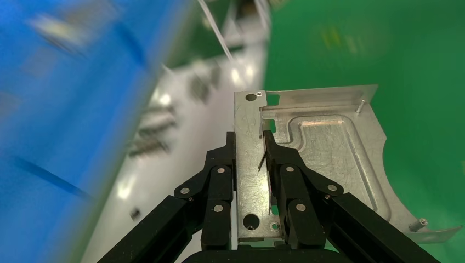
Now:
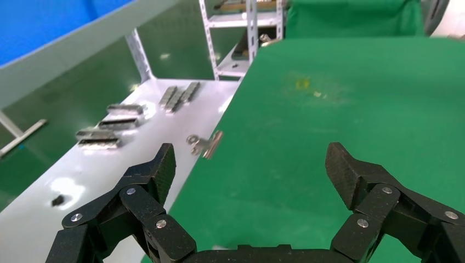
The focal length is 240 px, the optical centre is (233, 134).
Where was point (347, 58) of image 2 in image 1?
out of view
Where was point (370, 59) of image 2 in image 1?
out of view
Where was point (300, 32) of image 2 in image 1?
out of view
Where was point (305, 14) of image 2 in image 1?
out of view
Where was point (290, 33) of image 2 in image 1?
out of view
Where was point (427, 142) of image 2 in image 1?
out of view
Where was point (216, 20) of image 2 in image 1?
out of view
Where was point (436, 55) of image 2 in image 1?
out of view
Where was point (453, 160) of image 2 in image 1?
out of view
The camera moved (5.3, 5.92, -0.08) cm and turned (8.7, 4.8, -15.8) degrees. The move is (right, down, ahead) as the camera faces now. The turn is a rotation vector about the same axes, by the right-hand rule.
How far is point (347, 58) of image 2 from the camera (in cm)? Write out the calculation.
Match in image 1: out of view, so can't triangulate
Estimated depth ≈ 69.0 cm
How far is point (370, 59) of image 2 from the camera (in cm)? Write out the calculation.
Match in image 1: out of view, so can't triangulate
Estimated depth ≈ 66.6 cm
